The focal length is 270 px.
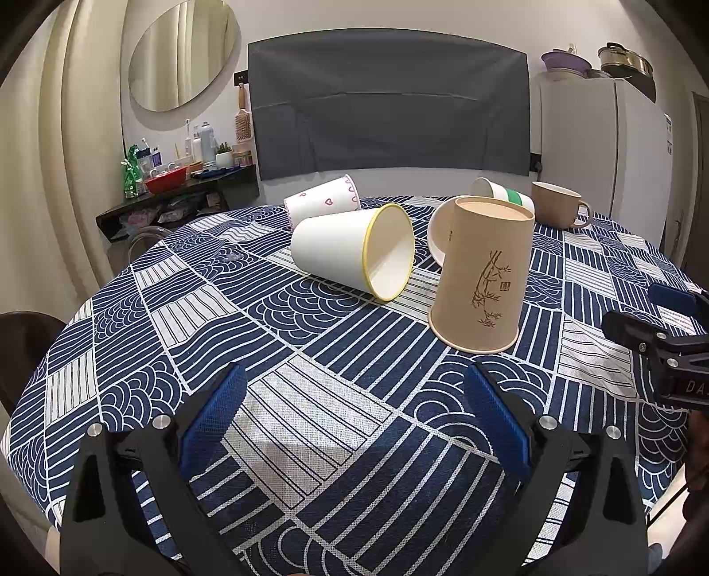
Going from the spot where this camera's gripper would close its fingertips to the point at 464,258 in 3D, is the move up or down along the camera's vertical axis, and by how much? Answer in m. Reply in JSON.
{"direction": "up", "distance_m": 0.052}

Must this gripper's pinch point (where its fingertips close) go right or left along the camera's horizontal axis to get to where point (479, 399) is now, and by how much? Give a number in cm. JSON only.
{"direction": "right", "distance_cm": 5.0}

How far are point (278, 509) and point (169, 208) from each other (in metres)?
1.002

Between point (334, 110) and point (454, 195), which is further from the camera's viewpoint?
point (454, 195)

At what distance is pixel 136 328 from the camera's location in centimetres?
19.4

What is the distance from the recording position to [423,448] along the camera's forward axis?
0.363 ft

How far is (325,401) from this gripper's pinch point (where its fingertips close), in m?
0.031

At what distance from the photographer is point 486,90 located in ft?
2.623

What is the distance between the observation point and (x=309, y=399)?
0.140m

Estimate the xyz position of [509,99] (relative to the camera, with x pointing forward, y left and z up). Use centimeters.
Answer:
(81.0, -66.5, 80.7)

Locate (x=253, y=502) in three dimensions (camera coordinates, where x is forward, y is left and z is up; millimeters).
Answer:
(86, 44, -94)

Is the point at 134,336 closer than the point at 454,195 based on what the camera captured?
Yes

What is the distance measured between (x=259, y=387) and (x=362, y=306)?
0.102m

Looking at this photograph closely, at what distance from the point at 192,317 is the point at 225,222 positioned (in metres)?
0.312

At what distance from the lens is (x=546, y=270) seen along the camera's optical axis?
9.93 inches

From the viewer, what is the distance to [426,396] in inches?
5.42

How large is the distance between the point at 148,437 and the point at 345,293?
0.625 feet

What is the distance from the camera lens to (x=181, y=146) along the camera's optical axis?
86.3 cm

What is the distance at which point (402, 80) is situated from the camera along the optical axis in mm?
801

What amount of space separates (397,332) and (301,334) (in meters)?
0.067

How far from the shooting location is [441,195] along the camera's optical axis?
3.417 feet

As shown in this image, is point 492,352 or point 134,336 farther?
point 134,336

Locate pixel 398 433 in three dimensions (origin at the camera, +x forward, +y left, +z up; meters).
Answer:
(0.119, -0.022, -0.071)

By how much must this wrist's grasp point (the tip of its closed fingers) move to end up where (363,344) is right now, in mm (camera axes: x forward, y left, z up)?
(47, -6, -2)

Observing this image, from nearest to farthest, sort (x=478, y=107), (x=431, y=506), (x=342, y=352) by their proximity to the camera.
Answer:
(x=431, y=506)
(x=342, y=352)
(x=478, y=107)

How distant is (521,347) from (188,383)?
0.739 feet

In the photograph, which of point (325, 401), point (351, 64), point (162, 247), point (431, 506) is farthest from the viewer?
point (351, 64)
